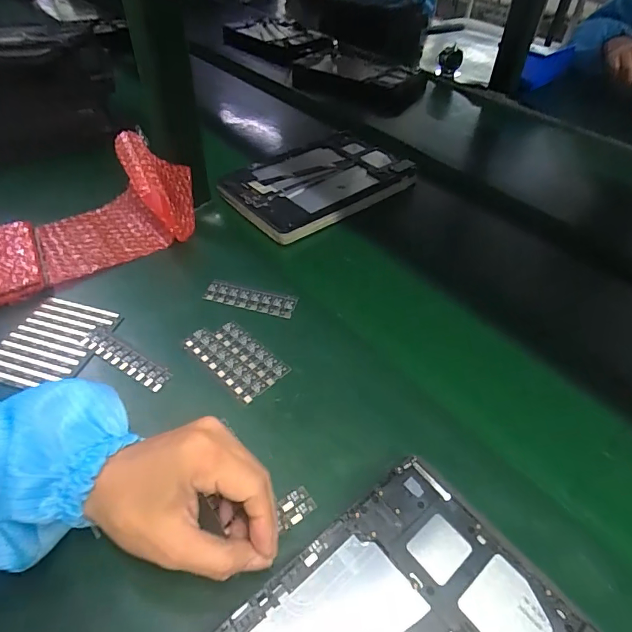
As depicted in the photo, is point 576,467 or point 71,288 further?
point 71,288

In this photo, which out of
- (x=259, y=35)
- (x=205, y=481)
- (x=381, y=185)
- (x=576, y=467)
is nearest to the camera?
(x=205, y=481)

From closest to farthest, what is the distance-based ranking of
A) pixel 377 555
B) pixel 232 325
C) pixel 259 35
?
pixel 377 555 → pixel 232 325 → pixel 259 35

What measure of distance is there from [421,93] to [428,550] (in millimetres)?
880

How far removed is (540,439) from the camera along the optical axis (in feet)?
1.180

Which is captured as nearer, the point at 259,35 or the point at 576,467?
the point at 576,467

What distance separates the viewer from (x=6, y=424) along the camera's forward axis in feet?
0.831

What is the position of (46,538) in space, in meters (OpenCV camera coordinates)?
(-0.158, 0.130, 0.259)

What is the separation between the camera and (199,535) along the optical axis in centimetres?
24.2

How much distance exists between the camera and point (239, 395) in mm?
367

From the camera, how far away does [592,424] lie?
0.374 m

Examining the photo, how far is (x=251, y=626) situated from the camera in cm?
24.1

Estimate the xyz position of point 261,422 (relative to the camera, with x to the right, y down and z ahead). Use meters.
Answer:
(-0.043, 0.083, 0.347)

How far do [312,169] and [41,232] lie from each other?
1.137 ft

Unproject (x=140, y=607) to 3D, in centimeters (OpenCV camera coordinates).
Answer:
(-10.8, 17.7, 27.2)

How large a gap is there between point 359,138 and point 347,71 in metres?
0.394

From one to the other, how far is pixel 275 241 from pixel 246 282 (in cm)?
8.3

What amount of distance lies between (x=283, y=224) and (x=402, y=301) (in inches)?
6.51

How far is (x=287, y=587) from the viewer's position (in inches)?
10.02

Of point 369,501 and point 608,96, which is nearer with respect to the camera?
point 369,501

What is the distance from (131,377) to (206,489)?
177 mm

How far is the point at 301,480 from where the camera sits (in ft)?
1.052

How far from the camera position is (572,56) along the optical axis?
863 mm
